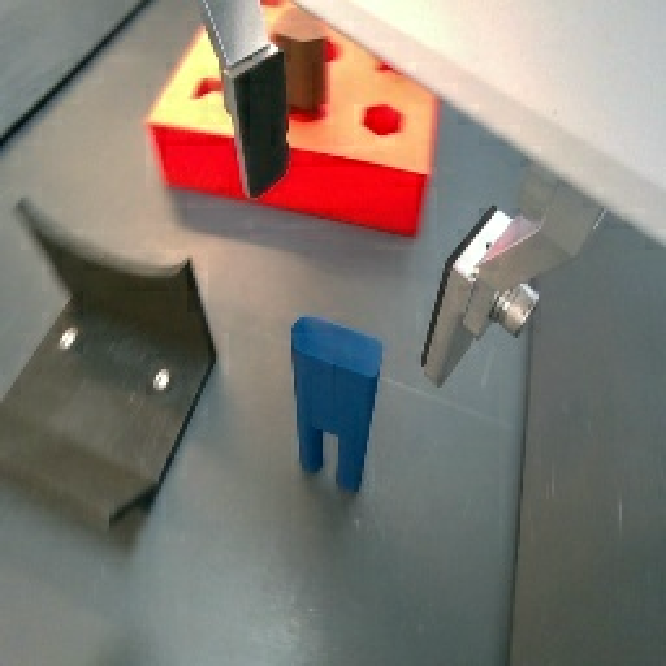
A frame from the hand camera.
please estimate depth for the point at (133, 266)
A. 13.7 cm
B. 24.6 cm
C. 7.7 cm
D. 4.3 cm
B. 24.6 cm

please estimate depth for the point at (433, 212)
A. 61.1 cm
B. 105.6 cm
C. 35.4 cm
C. 35.4 cm

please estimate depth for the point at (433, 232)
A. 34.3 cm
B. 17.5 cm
A. 34.3 cm

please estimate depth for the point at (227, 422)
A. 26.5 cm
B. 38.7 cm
A. 26.5 cm

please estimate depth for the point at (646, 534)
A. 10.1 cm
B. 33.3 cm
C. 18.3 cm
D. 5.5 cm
C. 18.3 cm

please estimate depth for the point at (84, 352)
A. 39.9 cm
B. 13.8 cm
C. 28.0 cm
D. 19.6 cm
C. 28.0 cm

